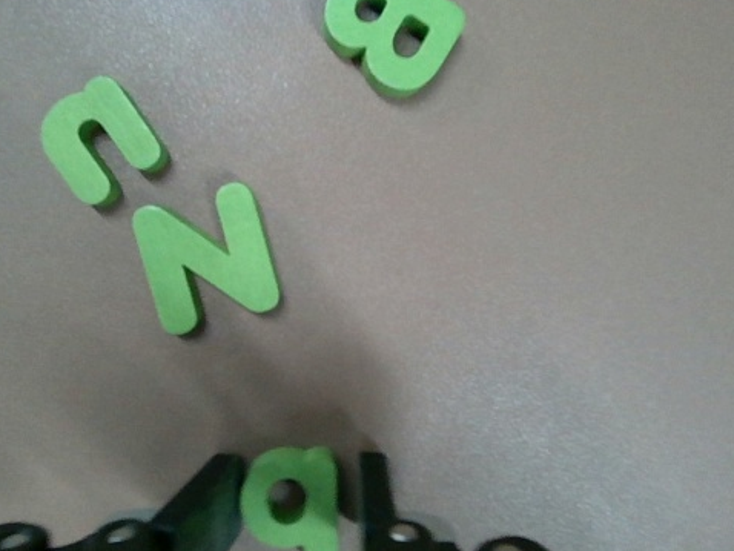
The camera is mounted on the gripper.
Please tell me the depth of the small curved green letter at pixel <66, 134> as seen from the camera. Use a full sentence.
The picture puts the small curved green letter at pixel <66, 134> at a depth of 134 mm.
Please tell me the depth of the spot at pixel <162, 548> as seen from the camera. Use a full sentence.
The picture puts the spot at pixel <162, 548> at a depth of 114 mm.
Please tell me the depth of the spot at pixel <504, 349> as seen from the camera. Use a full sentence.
The picture puts the spot at pixel <504, 349> at a depth of 158 mm.
